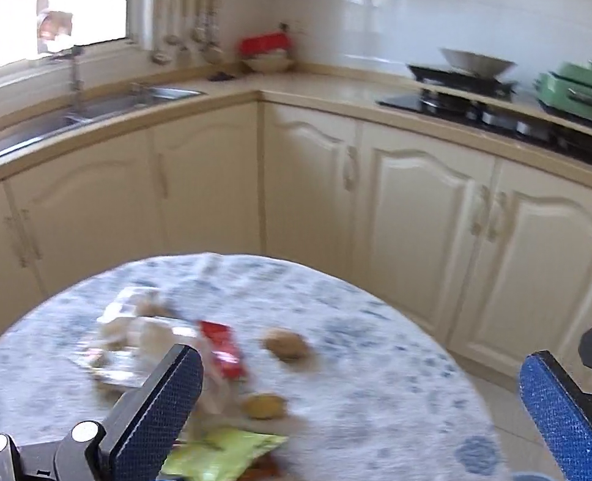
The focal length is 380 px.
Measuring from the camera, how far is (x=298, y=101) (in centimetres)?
126.2

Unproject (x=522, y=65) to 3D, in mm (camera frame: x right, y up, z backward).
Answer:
(834, 682, -1178)

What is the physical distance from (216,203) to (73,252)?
56.1 cm

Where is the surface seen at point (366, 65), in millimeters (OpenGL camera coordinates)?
(304, 815, -1644)

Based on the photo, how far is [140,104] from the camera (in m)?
1.156

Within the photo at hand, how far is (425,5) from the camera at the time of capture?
1336 mm

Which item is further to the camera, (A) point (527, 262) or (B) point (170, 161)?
(B) point (170, 161)

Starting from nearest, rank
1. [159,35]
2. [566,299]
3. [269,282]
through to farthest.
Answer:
[269,282]
[566,299]
[159,35]

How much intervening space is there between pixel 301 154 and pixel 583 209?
95.4 cm

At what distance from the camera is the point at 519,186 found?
92.9cm

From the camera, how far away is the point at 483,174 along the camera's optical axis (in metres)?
0.986

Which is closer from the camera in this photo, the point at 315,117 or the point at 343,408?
the point at 343,408

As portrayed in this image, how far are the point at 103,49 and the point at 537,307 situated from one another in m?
1.927

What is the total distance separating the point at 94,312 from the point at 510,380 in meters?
1.274

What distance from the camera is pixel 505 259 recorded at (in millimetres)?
1047

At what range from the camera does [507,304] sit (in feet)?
3.607

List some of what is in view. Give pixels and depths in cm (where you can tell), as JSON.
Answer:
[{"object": "sink", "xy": [71, 121]}, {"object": "red wrapper", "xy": [222, 347]}, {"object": "yellow-green packet", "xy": [221, 457]}, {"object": "stove", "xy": [505, 115], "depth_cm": 100.3}, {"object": "round table", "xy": [389, 475], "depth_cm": 28.0}, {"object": "clear crumpled plastic bag", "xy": [132, 335]}]

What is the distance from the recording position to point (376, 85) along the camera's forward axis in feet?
4.863
